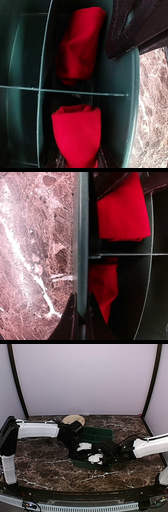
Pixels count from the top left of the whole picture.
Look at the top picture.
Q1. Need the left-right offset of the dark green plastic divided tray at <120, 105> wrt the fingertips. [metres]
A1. right: 0.028

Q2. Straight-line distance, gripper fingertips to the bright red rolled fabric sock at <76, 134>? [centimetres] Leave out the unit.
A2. 3.1

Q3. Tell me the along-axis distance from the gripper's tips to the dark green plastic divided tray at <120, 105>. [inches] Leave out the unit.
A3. 0.3

